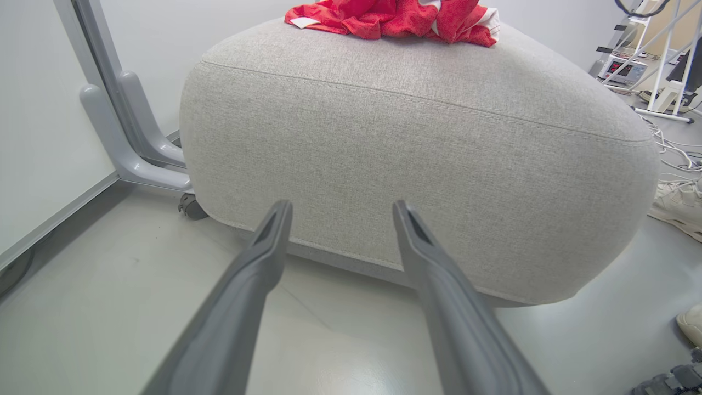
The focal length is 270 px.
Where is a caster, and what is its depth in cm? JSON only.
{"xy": [188, 207], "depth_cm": 51.6}
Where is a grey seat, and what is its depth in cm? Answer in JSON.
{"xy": [342, 124], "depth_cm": 26.5}
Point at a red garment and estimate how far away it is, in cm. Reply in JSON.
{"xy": [449, 21], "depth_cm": 29.0}
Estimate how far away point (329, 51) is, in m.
0.29
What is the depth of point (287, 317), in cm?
41.3
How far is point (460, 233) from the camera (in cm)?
29.2
